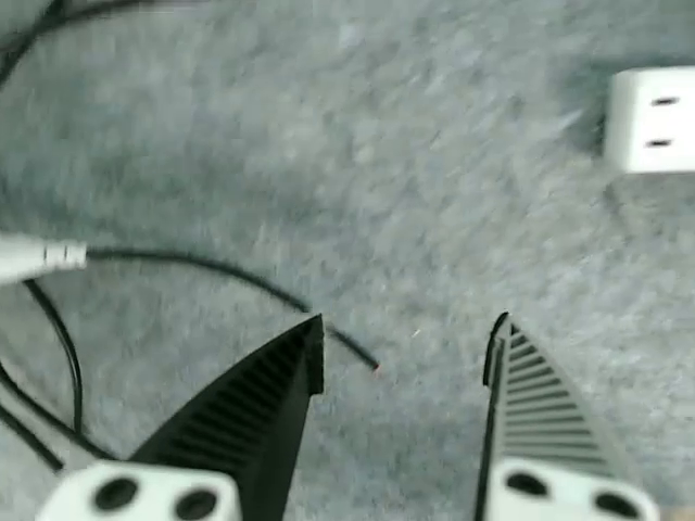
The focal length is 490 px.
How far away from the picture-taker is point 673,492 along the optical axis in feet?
0.638

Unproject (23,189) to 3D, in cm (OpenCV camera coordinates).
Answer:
(-13.3, -3.0, 20.3)

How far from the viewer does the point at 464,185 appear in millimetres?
173

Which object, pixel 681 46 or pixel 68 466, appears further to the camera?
pixel 68 466

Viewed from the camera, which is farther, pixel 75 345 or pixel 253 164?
pixel 75 345

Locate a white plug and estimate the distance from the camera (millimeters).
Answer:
[43,258], 186 millimeters

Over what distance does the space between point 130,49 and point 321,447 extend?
176mm

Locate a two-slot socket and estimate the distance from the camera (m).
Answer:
(653, 119), 0.143 m

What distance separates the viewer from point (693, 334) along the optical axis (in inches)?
6.92

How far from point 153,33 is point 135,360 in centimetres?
13.5

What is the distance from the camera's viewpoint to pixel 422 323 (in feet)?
0.623

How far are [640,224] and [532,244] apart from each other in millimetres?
35

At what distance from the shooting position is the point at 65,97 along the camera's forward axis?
18.9cm

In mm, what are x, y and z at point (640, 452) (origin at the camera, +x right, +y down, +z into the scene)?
(114, 74, 192)

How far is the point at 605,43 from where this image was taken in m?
0.154

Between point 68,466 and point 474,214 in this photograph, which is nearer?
point 474,214

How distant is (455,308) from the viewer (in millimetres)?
186

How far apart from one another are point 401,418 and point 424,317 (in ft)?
0.151

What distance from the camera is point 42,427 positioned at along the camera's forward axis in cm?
23.8
